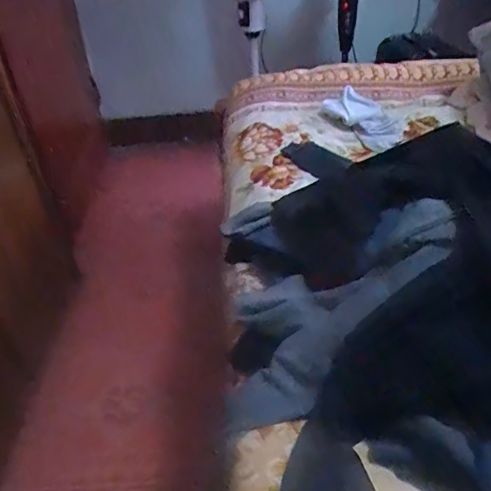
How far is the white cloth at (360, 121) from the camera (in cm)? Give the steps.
Opposite edges: (327, 99), (394, 146)
Real size ≈ 17.4 cm
Size in the image = √((394 − 327)² + (146 − 99)²) = 82 px
Focal length ≈ 510 px
Depth = focal length × real size / size in the image = 510 × 17.4 / 82 = 108.2 cm
